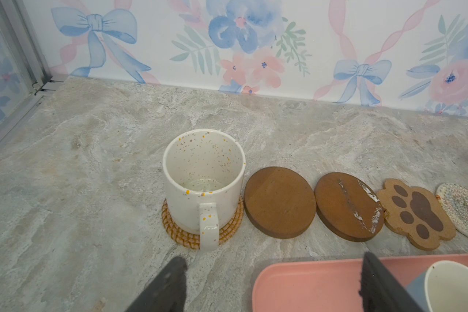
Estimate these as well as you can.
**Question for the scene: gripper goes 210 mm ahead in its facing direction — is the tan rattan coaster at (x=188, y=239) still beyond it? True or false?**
false

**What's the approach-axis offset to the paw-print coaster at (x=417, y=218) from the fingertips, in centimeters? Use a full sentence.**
The remaining forward travel before the fingers are even with the paw-print coaster at (x=417, y=218) is 22.2 cm.

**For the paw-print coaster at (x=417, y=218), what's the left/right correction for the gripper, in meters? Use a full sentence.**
The left-right offset of the paw-print coaster at (x=417, y=218) with respect to the end effector is 0.233 m right.

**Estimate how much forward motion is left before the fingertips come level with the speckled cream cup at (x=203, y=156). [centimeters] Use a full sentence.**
For the fingertips to be even with the speckled cream cup at (x=203, y=156), the arm must advance 21.1 cm.

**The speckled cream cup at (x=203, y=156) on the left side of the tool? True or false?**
true

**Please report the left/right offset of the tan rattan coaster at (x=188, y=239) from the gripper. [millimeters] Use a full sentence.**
The lateral move that lines the hand up with the tan rattan coaster at (x=188, y=239) is 100 mm left.

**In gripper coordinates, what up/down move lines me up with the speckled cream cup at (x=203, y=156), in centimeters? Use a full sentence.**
The TCP, moving up or down in the gripper's own frame to center on the speckled cream cup at (x=203, y=156), needs to go 9.2 cm down.

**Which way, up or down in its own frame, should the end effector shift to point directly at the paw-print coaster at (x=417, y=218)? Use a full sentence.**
To aim directly at the paw-print coaster at (x=417, y=218), the end effector must shift, in its own frame, down.

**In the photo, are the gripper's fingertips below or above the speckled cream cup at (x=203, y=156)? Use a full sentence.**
The gripper's fingertips appear below the speckled cream cup at (x=203, y=156) in the photo.

